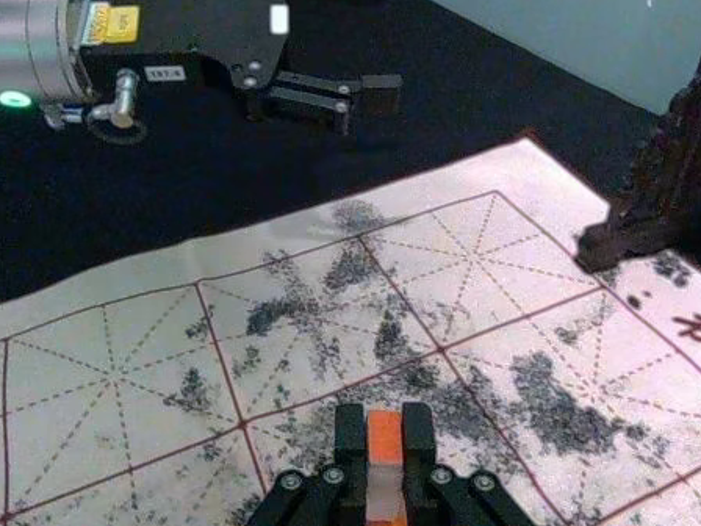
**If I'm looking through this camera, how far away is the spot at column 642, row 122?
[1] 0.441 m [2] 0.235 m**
[1] 0.441 m

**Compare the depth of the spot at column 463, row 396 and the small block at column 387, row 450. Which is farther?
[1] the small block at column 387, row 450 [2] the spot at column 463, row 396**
[2] the spot at column 463, row 396

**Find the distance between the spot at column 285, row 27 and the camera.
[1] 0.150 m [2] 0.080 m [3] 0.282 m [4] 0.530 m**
[3] 0.282 m

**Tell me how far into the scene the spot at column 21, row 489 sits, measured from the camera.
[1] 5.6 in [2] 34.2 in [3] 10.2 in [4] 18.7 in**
[3] 10.2 in

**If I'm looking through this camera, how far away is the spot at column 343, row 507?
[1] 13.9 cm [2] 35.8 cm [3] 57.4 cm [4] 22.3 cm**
[1] 13.9 cm

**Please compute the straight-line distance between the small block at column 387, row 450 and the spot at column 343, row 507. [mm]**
18 mm

